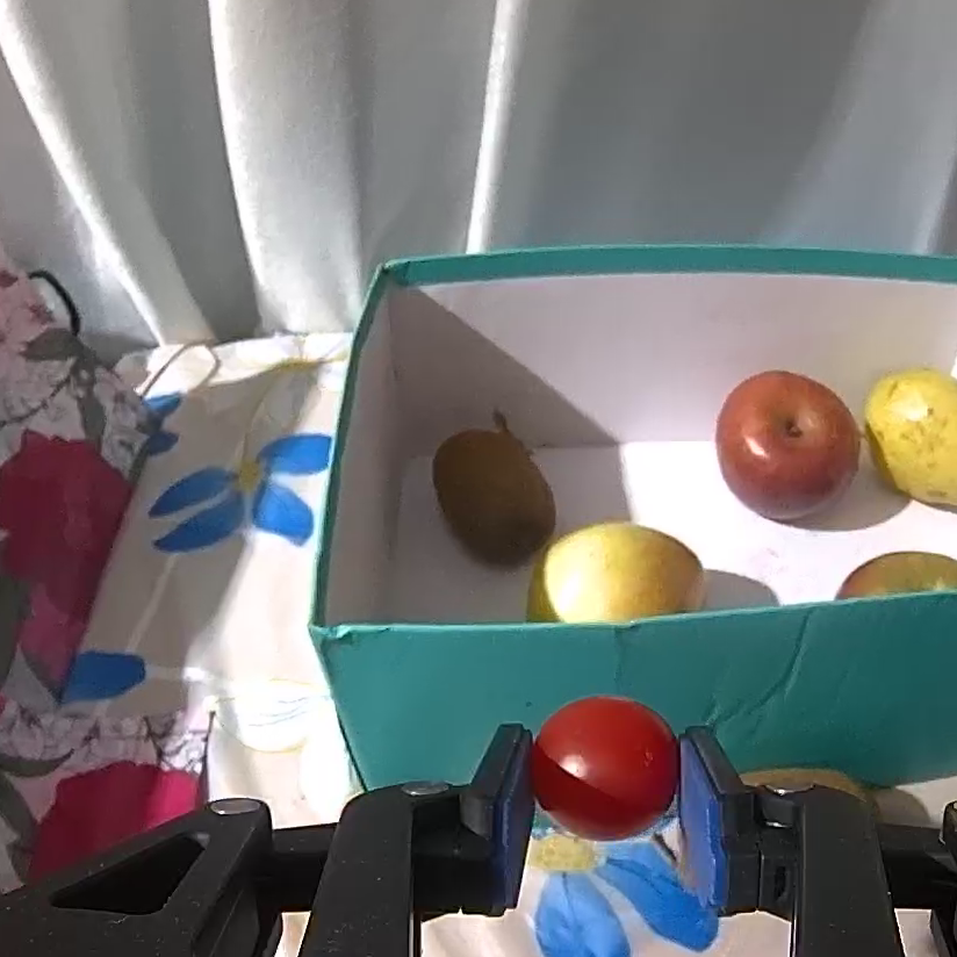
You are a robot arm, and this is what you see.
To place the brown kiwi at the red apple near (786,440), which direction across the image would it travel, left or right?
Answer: Right.
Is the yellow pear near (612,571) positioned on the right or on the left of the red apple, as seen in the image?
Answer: Left.
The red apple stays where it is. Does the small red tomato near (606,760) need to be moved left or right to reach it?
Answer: Right.
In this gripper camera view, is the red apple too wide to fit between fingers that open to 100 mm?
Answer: Nope.
